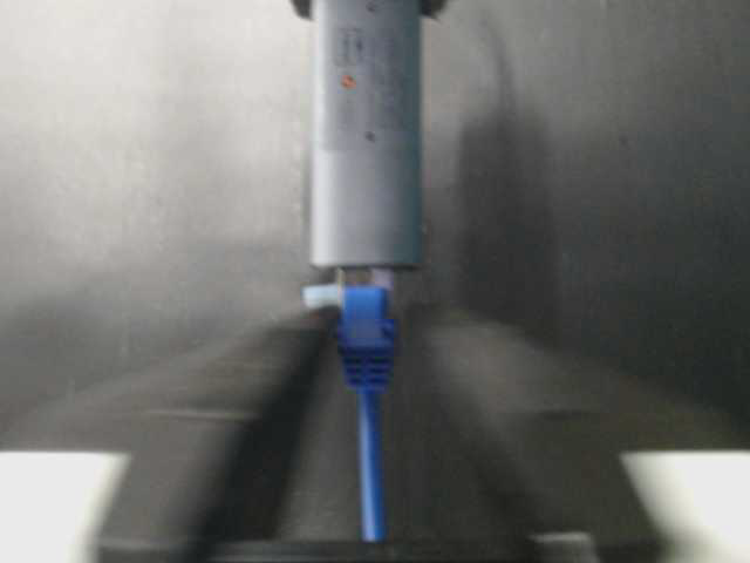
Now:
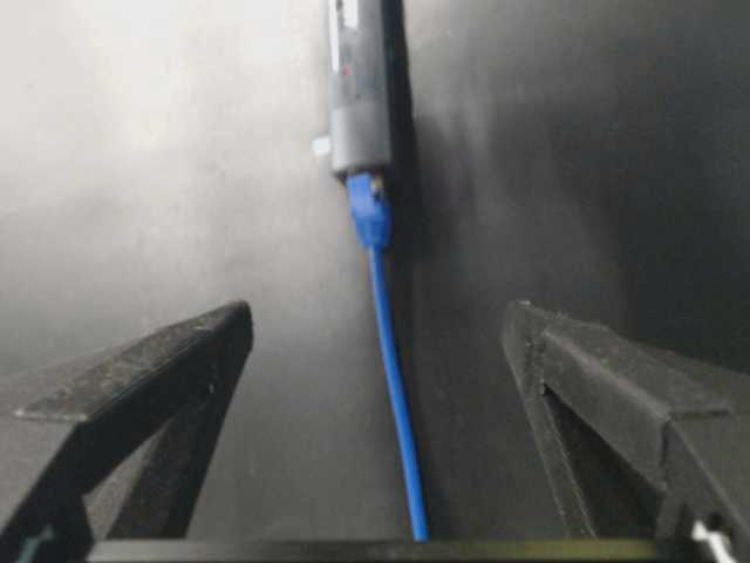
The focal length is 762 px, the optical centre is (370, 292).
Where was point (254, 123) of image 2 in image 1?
[228, 257]
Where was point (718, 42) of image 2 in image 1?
out of view
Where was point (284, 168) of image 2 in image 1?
[260, 324]
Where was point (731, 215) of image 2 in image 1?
out of view
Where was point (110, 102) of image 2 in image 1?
[46, 196]
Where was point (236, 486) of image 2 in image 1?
out of view
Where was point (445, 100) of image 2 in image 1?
[468, 267]
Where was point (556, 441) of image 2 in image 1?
on the gripper
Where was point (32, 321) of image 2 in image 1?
out of view
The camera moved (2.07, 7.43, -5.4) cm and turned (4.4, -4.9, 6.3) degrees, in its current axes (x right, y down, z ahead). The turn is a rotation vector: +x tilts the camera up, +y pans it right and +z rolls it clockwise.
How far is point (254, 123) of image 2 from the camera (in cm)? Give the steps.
Same point in image 1: (228, 257)
Lens distortion: small
Without the rotation = (228, 257) rotated by (-4.4, 4.9, -6.3) degrees = (295, 328)
Shift in y = 328 - 123 = 205 px
Pixels from centre = 328 - 292 = 36 px
Depth = (focal length * move down - pixels from centre * move ahead) / shift = (762 * 7.43 - 36 * (-5.4)) / 205 = (5661.66 - (-194.4)) / 205 = 5856.06 / 205 = 28.6 cm
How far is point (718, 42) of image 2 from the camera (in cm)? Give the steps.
Same point in image 1: out of view, so can't triangulate
Depth ~ 25.8 cm
